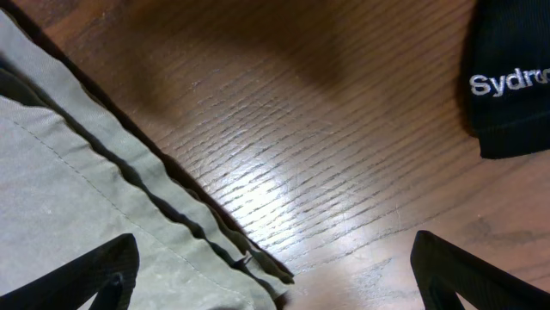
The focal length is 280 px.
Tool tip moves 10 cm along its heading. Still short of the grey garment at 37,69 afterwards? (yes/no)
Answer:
no
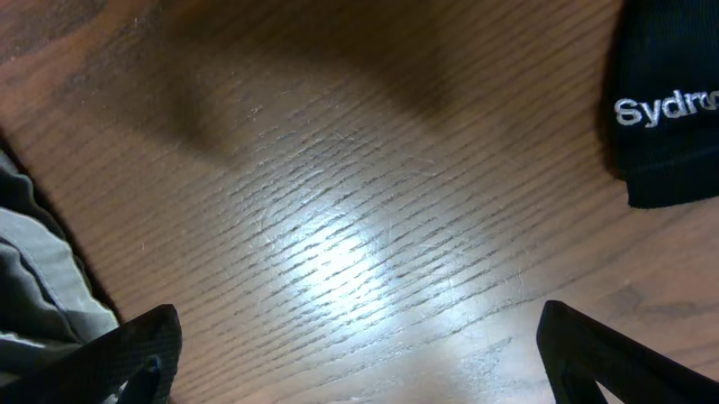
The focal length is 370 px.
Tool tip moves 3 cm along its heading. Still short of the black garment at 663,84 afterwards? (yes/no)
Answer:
yes
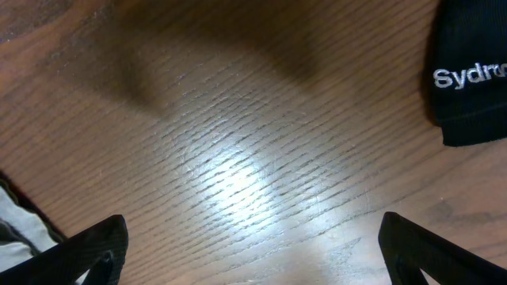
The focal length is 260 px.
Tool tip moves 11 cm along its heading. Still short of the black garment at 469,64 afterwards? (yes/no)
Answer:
no
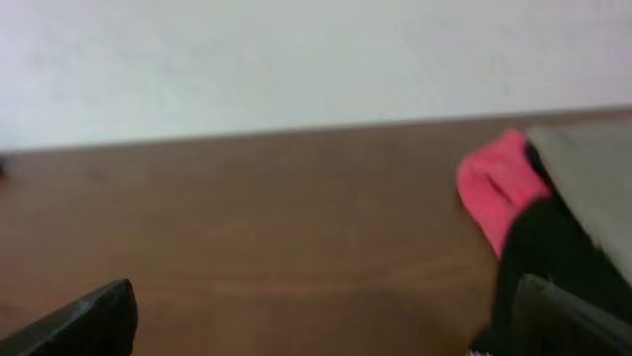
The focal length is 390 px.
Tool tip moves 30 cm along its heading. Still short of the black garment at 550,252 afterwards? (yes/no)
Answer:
no
